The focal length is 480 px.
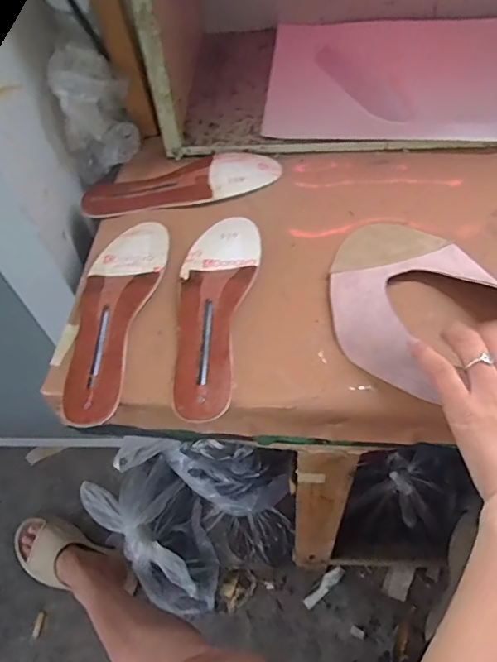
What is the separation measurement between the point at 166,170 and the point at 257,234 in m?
0.17

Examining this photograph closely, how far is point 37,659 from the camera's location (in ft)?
2.97

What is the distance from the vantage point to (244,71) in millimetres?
682

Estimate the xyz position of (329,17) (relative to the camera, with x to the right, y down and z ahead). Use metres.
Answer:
(0.126, -0.490, 0.750)

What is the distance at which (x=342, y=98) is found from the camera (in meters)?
0.62

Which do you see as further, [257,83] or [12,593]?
[12,593]

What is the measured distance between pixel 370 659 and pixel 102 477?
2.228 feet

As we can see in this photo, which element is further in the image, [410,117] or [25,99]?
[410,117]

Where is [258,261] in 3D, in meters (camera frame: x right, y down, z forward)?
(0.010, -0.069, 0.482)

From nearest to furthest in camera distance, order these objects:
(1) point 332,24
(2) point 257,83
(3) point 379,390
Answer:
(3) point 379,390
(2) point 257,83
(1) point 332,24

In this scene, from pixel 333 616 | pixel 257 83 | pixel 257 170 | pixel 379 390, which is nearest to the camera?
pixel 379 390

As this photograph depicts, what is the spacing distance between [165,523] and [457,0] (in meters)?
1.00

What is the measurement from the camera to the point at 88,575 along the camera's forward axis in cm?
84.8

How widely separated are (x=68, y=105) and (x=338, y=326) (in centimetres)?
36.1

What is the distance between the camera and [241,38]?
74.1 cm

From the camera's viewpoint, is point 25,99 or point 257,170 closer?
point 25,99

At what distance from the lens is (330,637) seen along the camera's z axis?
0.90 metres

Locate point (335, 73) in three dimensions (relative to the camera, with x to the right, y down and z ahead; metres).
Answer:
(0.117, -0.348, 0.648)

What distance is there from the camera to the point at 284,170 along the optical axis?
0.57 metres

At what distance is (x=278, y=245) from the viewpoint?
1.644 ft

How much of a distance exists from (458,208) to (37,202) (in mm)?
446

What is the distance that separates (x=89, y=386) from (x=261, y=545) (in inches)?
24.54

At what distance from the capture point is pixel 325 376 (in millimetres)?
422
